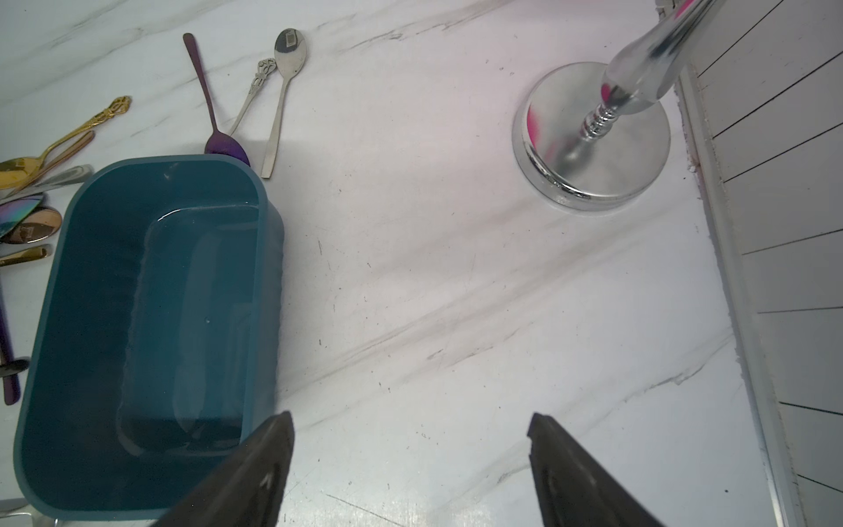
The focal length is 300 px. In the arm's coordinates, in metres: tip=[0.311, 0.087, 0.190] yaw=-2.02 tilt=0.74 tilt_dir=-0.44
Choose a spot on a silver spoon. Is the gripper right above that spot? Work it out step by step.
Silver spoon: pixel (291, 48)
Where the gripper would land: (412, 382)
Offset right in the image ≈ -0.139 m
Offset up in the image ≈ 0.330 m
Image right, in the arm's axes = (cos(yaw), sin(yaw)) = (cos(-2.02), sin(-2.02)) = (-0.434, -0.901)
Image up, in the arm's axes = (-sin(yaw), cos(yaw)) = (0.901, -0.434)
Move = offset right · image right + offset up · image up = -0.139 · (-0.434, -0.901) + 0.330 · (0.901, -0.434) = (0.358, -0.018) m
Goal = tip + move = (0.311, 0.087) + (0.358, -0.018) = (0.669, 0.069) m
Length of the move = √(0.358² + (-0.018)²) = 0.358 m
Lined up (within 0.02 m)? 0.358 ≥ 0.02, so no
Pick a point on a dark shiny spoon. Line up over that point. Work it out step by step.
Dark shiny spoon: pixel (221, 143)
Where the gripper would land: (412, 382)
Offset right in the image ≈ -0.195 m
Offset up in the image ≈ 0.211 m
Image right, in the arm's axes = (cos(yaw), sin(yaw)) = (cos(-2.02), sin(-2.02)) = (-0.434, -0.901)
Image up, in the arm's axes = (-sin(yaw), cos(yaw)) = (0.901, -0.434)
Move = offset right · image right + offset up · image up = -0.195 · (-0.434, -0.901) + 0.211 · (0.901, -0.434) = (0.275, 0.084) m
Goal = tip + move = (0.311, 0.087) + (0.275, 0.084) = (0.586, 0.171) m
Length of the move = √(0.275² + 0.084²) = 0.288 m
Lined up already (within 0.02 m)? 0.288 ≥ 0.02, so no
